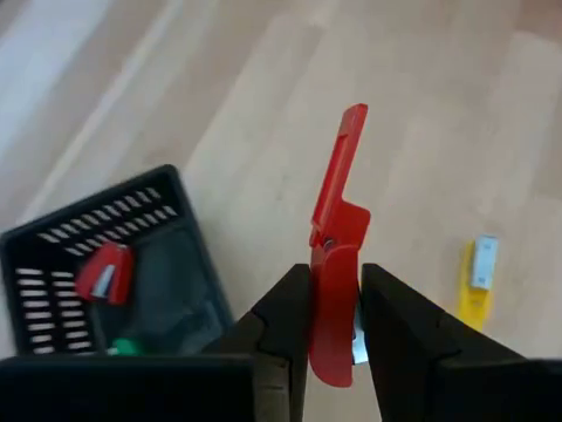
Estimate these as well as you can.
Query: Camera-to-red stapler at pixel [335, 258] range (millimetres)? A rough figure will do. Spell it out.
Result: ninety-five millimetres
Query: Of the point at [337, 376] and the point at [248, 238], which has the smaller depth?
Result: the point at [337, 376]
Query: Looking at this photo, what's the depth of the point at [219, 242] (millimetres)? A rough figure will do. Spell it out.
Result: two hundred sixty-five millimetres
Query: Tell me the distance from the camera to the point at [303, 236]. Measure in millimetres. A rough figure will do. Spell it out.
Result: two hundred sixty-one millimetres
